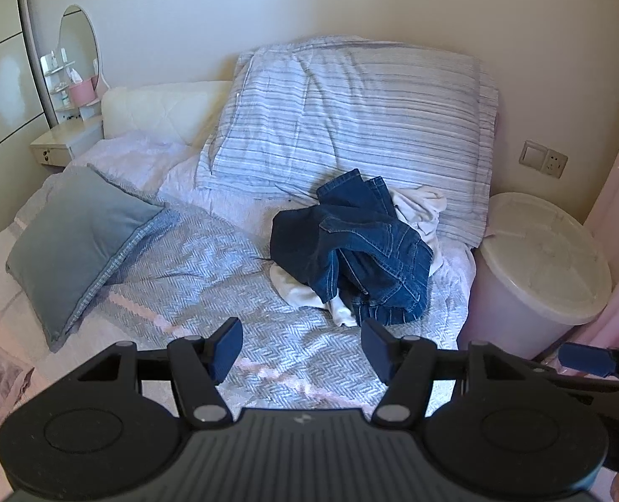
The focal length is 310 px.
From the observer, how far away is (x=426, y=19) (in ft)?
2.092

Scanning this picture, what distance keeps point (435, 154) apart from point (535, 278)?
1.301 ft

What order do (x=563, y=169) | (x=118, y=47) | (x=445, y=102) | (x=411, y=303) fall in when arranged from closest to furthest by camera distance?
(x=411, y=303) < (x=445, y=102) < (x=563, y=169) < (x=118, y=47)

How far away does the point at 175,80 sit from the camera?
98.3 centimetres

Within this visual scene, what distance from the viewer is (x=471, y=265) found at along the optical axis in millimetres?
688

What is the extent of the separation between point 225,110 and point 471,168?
2.038ft

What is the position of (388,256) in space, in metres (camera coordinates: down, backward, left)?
(0.009, -0.505, -0.129)

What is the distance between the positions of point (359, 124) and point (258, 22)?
500 mm

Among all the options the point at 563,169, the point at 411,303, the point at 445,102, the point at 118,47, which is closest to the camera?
the point at 411,303

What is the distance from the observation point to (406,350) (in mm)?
97

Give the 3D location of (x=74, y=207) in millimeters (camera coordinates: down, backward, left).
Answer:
(-108, -614, 580)

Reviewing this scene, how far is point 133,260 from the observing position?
2.151 ft

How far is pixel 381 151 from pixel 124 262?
2.145ft

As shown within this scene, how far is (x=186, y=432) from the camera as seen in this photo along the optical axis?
0.181 feet

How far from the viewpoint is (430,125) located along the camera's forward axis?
0.644m

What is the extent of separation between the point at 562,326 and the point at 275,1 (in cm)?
120.1

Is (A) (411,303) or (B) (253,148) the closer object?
(A) (411,303)

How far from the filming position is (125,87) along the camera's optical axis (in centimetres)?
103.6

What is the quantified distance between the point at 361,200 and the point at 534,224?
0.567 metres

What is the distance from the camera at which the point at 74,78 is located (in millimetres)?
1128

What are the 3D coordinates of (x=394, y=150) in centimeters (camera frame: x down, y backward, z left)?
(-22.9, -67.3, -19.3)

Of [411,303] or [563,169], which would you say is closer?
[411,303]

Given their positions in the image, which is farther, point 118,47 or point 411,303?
point 118,47
